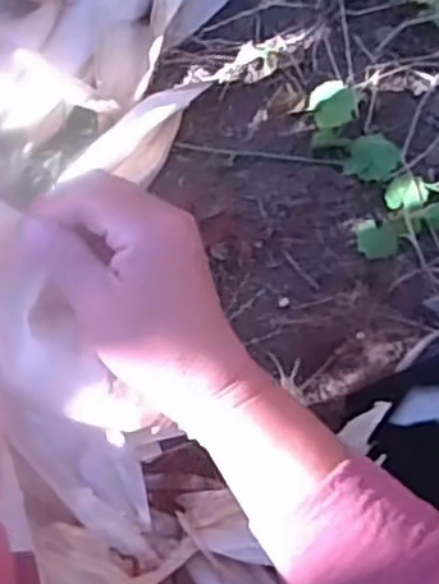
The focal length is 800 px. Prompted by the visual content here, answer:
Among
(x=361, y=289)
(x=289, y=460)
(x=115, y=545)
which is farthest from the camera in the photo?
(x=361, y=289)

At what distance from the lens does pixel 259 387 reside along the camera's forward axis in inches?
14.24

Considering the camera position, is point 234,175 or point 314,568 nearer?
point 314,568

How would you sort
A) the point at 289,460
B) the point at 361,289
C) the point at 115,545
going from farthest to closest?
the point at 361,289
the point at 115,545
the point at 289,460

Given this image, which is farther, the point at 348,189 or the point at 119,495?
the point at 348,189

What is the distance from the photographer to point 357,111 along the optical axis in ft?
2.442

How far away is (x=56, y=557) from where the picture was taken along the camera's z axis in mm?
563

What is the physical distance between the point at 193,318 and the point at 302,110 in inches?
17.26

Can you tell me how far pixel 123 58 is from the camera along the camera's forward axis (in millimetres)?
763

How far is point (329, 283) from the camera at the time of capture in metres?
0.755

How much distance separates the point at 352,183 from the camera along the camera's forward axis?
75.4 cm

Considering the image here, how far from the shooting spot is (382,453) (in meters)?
0.643

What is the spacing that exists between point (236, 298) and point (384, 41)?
0.277 meters

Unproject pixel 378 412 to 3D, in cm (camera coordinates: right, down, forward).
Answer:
(12.2, 9.3, 65.9)

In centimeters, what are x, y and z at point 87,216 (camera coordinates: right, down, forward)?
(-5.8, -3.3, 34.8)

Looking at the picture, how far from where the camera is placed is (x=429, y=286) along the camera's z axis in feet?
2.441

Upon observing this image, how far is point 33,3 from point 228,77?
0.654 feet

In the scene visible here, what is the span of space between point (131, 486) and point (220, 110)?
366mm

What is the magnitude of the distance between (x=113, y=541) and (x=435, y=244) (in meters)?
0.379

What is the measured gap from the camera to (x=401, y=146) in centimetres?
74.9

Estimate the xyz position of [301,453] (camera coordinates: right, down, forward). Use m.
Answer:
(0.034, 0.069, 0.357)

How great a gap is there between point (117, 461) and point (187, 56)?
1.289ft

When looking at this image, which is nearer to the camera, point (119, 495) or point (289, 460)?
point (289, 460)
